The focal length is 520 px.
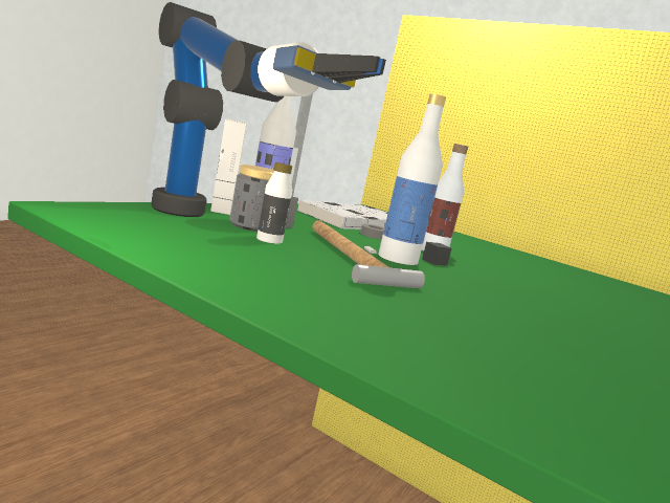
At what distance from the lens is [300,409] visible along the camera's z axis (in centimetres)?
194.7

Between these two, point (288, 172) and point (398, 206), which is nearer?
point (288, 172)

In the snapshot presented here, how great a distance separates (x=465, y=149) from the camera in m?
1.069

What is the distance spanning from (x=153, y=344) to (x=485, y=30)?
1.726 m

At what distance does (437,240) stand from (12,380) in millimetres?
1512

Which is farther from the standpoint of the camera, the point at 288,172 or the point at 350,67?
the point at 288,172

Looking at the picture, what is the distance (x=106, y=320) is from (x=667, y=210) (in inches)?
84.83

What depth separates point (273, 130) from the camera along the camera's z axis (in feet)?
3.666

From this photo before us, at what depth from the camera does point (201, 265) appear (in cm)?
68.2

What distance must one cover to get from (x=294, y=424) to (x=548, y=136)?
124.1 centimetres

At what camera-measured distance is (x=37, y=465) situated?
54.77 inches

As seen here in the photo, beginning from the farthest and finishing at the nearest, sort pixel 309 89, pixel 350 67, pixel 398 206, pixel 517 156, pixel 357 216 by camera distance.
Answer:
pixel 517 156, pixel 357 216, pixel 398 206, pixel 309 89, pixel 350 67

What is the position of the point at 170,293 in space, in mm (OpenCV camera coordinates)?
(-190, 49, 600)

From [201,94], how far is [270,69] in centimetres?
26.5

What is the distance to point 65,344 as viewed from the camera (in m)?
2.048

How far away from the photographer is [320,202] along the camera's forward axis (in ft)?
4.284

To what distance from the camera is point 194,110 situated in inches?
35.71

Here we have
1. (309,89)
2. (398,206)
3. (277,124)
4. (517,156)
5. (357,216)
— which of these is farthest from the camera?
(517,156)

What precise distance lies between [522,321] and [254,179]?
503 millimetres

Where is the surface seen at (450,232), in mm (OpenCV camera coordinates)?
(243, -41, 1097)

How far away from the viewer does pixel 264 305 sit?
58.7 centimetres

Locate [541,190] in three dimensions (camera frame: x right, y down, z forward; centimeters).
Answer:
(54.3, -16.1, 137.0)
